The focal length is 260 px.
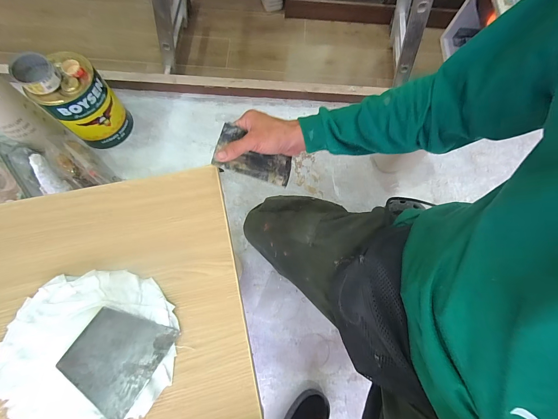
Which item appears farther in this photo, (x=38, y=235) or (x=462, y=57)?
(x=38, y=235)

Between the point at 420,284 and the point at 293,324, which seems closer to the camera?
the point at 420,284

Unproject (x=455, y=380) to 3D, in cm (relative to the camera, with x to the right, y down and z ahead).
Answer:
(17.7, 17.1, 26.2)

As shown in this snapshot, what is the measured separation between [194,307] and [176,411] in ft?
0.389

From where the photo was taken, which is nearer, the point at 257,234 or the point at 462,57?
the point at 462,57

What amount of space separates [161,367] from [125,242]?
17.3 cm

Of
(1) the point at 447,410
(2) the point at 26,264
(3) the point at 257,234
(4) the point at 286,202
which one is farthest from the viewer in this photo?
(3) the point at 257,234

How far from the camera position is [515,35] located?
0.258m

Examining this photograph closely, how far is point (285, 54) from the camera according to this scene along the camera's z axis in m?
1.397

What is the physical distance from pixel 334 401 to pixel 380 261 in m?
0.479

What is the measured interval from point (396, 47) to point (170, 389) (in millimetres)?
1593

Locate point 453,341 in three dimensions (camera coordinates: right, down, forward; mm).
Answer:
(175, 133, 262)

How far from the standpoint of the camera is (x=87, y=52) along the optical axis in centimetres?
141.4

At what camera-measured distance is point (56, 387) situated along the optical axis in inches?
12.02

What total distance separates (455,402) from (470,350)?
0.069 metres

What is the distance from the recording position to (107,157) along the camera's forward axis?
2.588 ft

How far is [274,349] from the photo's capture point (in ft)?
2.187

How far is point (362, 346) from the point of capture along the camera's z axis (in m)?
0.371

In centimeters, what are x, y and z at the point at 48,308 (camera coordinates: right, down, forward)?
(-29.3, 12.6, 33.2)

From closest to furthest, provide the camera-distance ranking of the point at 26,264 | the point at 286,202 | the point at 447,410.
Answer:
the point at 447,410, the point at 26,264, the point at 286,202

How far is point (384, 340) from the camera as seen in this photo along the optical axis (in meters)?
0.327

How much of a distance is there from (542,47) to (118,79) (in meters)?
0.998

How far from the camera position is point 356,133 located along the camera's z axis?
37.3cm
